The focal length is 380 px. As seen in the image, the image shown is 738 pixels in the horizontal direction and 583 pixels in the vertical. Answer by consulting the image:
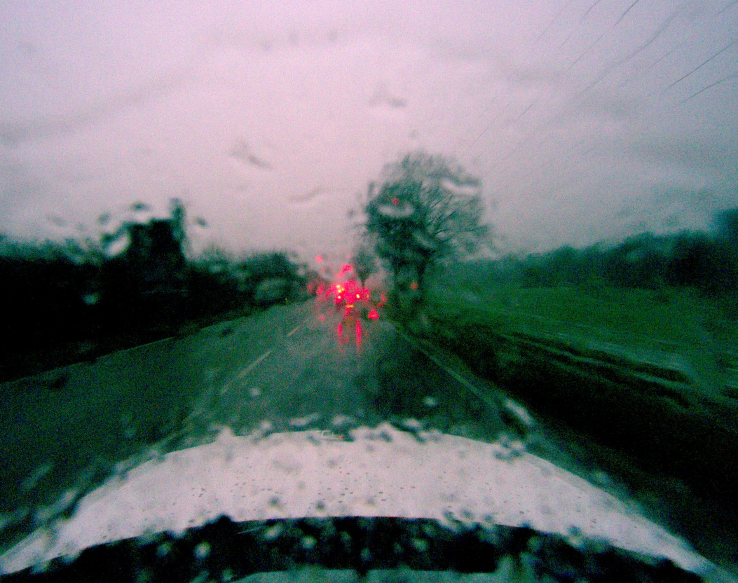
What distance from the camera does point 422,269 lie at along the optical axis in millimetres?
27690

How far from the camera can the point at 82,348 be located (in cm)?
929

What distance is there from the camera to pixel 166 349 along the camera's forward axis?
31.4ft

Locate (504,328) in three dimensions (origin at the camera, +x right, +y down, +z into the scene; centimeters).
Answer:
(896, 245, 2622)

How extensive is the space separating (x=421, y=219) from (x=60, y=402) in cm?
2561

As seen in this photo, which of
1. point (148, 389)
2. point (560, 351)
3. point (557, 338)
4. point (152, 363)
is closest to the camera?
point (148, 389)

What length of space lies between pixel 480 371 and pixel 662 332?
81.9 feet

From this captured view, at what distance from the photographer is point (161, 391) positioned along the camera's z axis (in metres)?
5.56

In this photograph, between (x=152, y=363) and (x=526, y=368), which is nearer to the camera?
(x=526, y=368)

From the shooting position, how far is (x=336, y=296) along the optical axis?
22.5 m

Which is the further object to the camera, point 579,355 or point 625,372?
point 579,355

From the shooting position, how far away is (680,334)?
24636mm

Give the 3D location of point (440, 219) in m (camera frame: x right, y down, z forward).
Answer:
(5.00, -5.13, 27.46)

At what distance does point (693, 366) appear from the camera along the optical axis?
51.6 ft

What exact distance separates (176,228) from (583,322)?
31.4m

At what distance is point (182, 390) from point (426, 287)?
75.8ft

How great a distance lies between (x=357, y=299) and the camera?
22.6 metres

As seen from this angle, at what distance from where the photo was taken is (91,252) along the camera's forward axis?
28423 millimetres

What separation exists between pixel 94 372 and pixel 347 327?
1621cm

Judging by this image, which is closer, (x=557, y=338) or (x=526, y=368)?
(x=526, y=368)

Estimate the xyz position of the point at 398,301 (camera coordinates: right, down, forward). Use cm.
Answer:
(291, 95, 3927)

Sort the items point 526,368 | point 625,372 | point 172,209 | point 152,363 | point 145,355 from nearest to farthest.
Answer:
point 526,368
point 152,363
point 145,355
point 625,372
point 172,209

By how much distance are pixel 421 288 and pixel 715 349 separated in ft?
50.9
